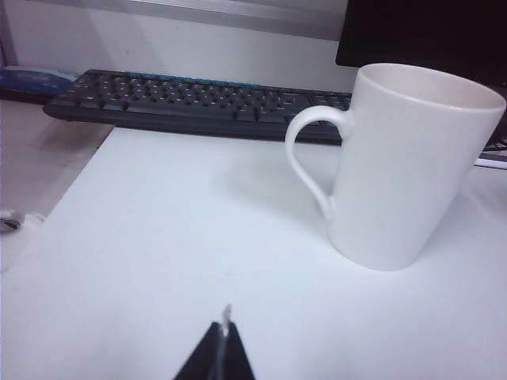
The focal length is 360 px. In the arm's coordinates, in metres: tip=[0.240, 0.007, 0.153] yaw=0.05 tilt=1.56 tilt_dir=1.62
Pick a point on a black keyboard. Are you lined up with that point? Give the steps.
Black keyboard: at (190, 103)
Spot straight below the gripper: below the picture
Error right in the picture: about -0.070 m
Error up in the picture: about 0.346 m
Picture right, in the arm's axes = (cos(yaw), sin(yaw)) = (cos(0.05), sin(0.05)) = (0.999, 0.050)
Picture up, in the arm's axes = (-sin(yaw), cos(yaw)) = (-0.050, 0.999)
Move = error right * picture right + error up * picture up = -0.070 * (0.999, 0.050) + 0.346 * (-0.050, 0.999) = (-0.087, 0.342) m
Target = tip + move = (0.240, 0.007) + (-0.087, 0.342) = (0.153, 0.349) m
Length of the move = sqrt((-0.087)^2 + 0.342^2) = 0.353 m
Lined up (within 0.02 m)? 0.353 >= 0.02, so no
